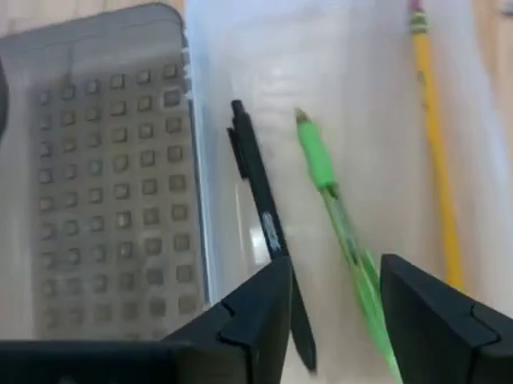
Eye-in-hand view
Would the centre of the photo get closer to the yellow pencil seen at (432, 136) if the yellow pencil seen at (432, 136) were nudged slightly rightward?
no
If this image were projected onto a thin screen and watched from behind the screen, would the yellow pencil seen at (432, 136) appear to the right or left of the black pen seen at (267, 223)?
left
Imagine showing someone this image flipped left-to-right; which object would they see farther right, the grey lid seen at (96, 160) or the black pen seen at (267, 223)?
the grey lid
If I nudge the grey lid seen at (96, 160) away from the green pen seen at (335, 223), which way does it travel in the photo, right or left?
left
